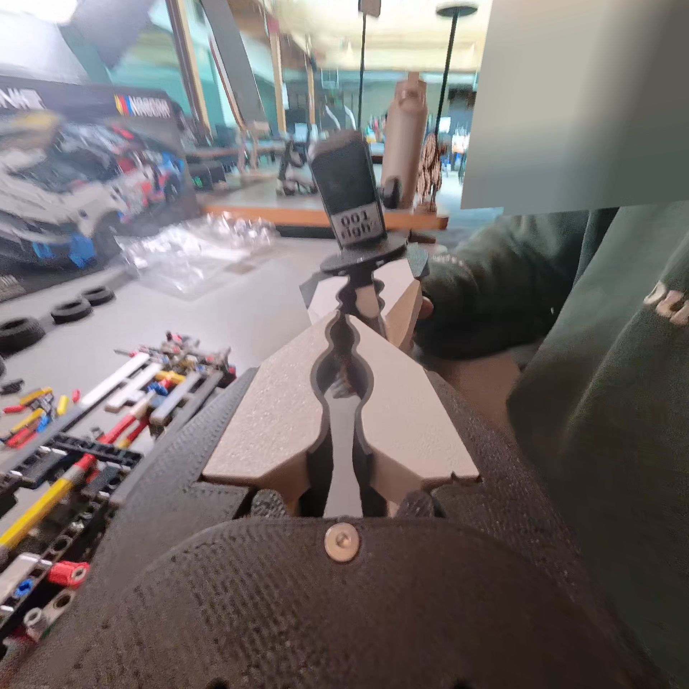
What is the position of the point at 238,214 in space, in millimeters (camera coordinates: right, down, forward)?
(-249, -306, 678)

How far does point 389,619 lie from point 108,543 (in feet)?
0.168

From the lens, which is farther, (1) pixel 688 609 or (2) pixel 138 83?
(2) pixel 138 83

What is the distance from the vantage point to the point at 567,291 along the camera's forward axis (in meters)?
0.327

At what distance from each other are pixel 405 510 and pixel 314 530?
0.019 metres

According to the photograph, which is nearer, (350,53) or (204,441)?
(204,441)

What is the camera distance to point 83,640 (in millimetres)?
43

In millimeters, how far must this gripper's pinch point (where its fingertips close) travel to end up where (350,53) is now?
6563

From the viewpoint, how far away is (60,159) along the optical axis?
426 mm

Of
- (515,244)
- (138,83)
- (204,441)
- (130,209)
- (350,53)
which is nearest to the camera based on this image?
(204,441)

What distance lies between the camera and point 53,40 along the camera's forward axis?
452 mm

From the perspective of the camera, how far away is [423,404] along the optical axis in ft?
0.273

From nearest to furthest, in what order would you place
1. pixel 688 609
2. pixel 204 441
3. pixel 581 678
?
pixel 581 678, pixel 204 441, pixel 688 609

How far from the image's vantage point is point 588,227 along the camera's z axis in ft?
0.835

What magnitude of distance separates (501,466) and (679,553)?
0.155m

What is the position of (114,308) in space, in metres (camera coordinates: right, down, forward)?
(-0.329, -0.051, 0.413)

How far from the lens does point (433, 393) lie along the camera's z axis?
8.7 centimetres

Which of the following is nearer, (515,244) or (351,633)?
(351,633)

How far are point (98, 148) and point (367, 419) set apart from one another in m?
0.646

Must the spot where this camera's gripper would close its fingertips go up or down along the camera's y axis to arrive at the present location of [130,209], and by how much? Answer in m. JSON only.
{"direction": "up", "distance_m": 0.231}

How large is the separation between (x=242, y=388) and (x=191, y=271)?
19.38 inches

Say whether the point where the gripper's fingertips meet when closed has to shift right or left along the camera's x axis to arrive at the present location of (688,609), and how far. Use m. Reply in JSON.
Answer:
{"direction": "right", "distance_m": 0.154}

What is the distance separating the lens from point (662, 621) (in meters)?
0.137

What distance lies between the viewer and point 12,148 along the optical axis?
0.383 m

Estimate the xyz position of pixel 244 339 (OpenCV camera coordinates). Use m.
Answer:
(-0.124, -0.006, 0.359)

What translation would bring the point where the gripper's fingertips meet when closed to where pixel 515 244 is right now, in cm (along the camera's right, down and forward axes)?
(19.8, -10.2, 18.3)
